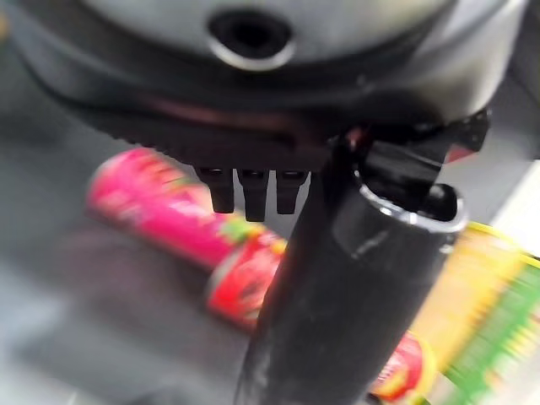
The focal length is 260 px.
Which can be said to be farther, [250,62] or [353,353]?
[353,353]

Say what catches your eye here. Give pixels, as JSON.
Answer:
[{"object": "red can", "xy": [252, 269]}]

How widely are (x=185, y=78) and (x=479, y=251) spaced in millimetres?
297

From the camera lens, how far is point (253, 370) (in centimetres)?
8.8

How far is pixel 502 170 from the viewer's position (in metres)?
0.362

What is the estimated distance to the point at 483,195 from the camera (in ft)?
1.188

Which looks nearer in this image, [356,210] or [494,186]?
[356,210]

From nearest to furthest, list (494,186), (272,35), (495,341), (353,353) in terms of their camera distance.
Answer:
(272,35), (353,353), (495,341), (494,186)

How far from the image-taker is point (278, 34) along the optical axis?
1.52 inches

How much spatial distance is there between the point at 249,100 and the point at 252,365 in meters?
0.084

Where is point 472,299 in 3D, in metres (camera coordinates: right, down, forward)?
(0.178, 0.081, 0.241)

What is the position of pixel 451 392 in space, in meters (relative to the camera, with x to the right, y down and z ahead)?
(0.161, 0.170, 0.242)

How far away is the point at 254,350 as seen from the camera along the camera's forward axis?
0.087 metres

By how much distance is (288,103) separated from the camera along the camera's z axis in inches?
1.81

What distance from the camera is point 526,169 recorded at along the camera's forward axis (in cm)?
37.1

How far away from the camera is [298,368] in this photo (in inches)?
2.85

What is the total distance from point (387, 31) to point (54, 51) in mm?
51
